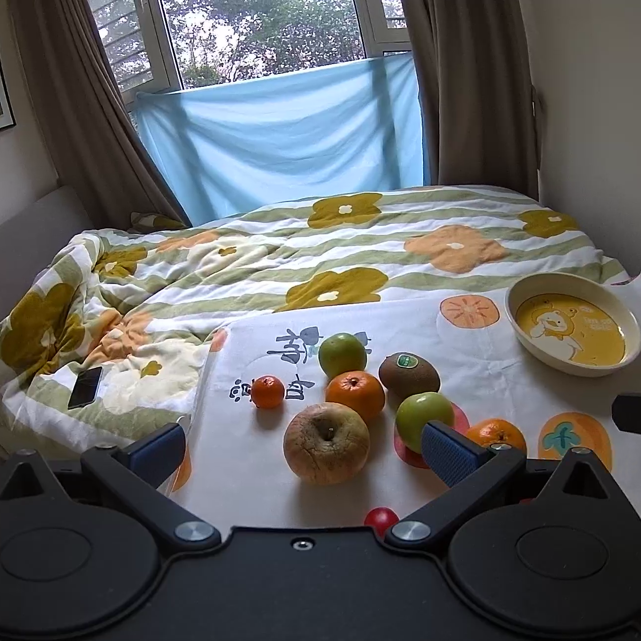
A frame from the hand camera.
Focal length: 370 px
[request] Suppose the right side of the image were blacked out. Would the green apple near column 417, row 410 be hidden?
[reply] yes
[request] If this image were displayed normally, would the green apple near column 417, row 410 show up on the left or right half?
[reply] right
